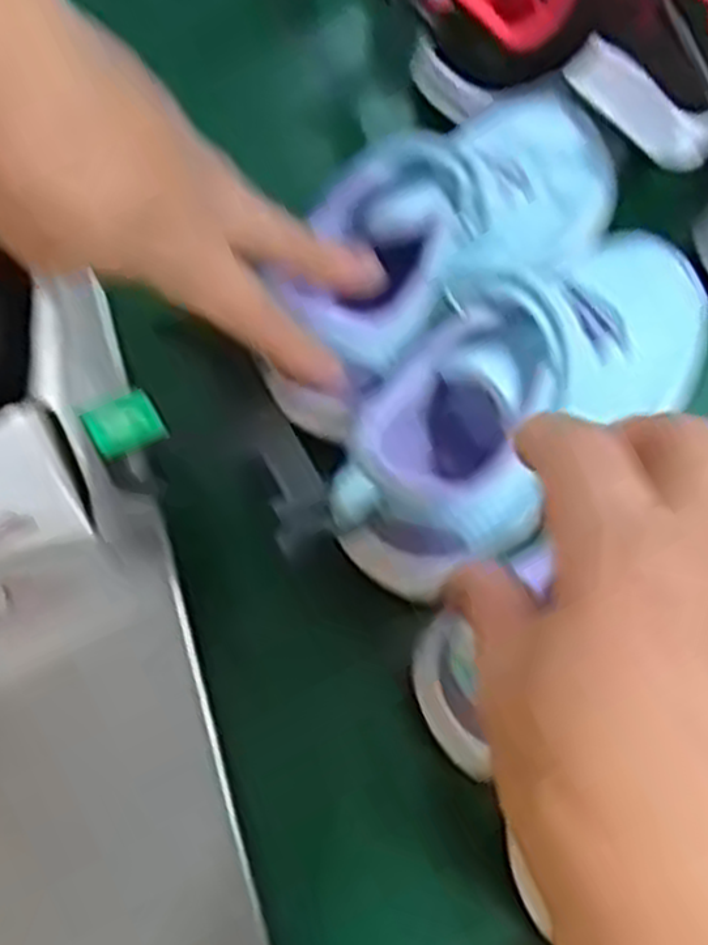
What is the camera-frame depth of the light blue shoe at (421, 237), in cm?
40.2
